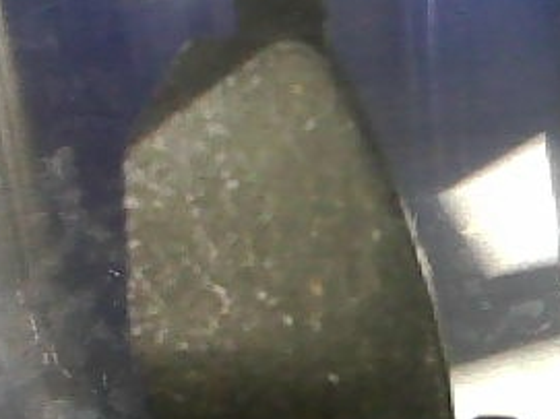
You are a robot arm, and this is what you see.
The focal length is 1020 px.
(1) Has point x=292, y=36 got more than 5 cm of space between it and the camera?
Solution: yes
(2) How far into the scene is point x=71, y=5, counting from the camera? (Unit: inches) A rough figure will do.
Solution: 17 in
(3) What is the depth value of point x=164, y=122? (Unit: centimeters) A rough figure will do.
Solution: 11 cm
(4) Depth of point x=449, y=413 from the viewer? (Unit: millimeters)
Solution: 107 mm
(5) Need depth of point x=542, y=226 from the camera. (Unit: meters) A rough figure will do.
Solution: 0.38 m
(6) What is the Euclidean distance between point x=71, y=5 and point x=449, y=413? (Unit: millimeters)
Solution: 349 mm
